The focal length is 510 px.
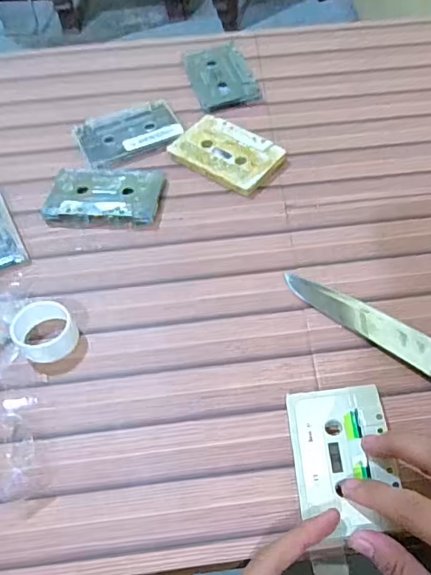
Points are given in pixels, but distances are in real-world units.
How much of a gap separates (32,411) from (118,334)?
8.3cm

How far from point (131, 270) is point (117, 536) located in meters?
0.220

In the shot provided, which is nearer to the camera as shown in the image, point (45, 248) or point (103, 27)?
point (45, 248)

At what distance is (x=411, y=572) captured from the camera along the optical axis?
0.813 feet

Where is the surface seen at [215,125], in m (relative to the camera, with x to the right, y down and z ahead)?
(0.004, -0.154, 0.542)

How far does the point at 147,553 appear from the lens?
295 mm

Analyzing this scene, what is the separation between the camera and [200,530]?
300mm

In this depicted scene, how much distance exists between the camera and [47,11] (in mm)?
2317

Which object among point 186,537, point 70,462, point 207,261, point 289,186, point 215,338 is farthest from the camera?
point 289,186

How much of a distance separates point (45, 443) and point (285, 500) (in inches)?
6.64

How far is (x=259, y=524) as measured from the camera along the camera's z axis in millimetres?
296

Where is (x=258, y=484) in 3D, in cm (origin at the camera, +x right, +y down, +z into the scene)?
(2.7, 12.6, 31.2)

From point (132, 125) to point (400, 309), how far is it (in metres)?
0.332

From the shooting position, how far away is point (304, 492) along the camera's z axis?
297mm

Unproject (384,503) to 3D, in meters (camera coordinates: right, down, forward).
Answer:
(0.093, 0.119, 0.259)

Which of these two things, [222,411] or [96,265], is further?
[96,265]

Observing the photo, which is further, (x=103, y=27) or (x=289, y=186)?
(x=103, y=27)

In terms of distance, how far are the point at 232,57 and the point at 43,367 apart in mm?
407

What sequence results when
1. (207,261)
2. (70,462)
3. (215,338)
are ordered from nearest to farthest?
(70,462) < (215,338) < (207,261)

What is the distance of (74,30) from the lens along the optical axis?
2313 millimetres

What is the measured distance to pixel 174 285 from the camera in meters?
0.431

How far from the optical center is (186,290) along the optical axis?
16.77 inches

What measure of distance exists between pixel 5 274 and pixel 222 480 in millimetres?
260
